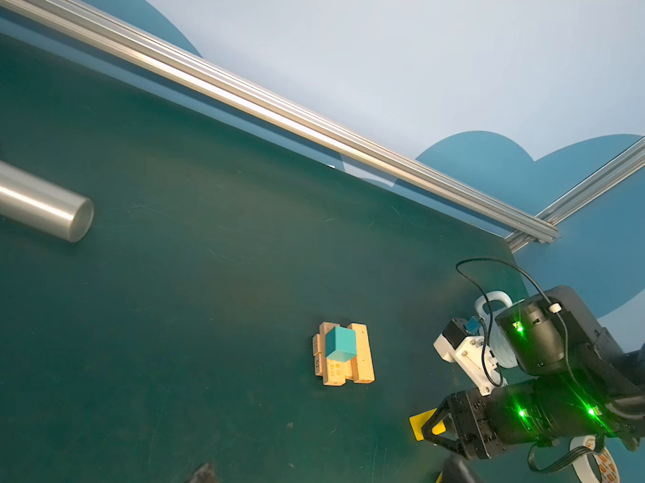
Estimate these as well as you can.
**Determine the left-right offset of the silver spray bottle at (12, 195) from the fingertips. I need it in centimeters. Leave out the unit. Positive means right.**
-28.9

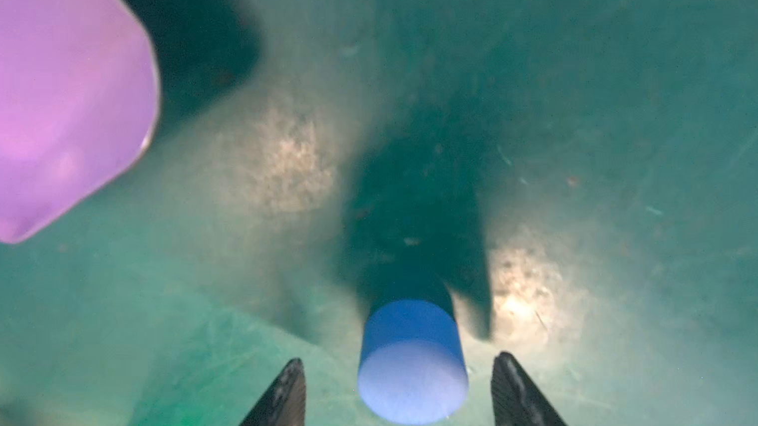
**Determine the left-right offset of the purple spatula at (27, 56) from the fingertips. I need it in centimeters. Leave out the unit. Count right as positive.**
-8.1

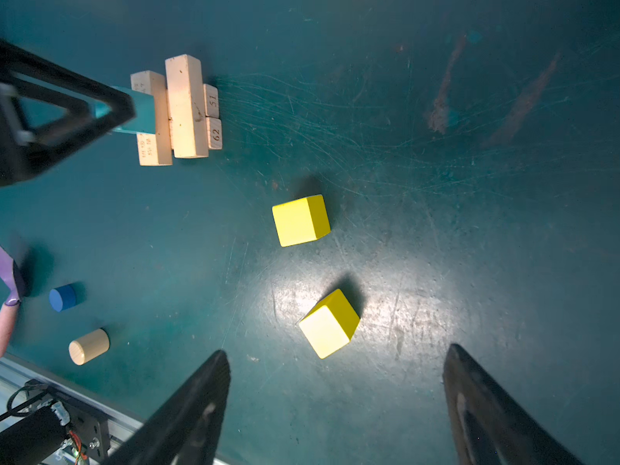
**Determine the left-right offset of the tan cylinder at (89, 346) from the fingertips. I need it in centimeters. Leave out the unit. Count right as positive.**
-29.8

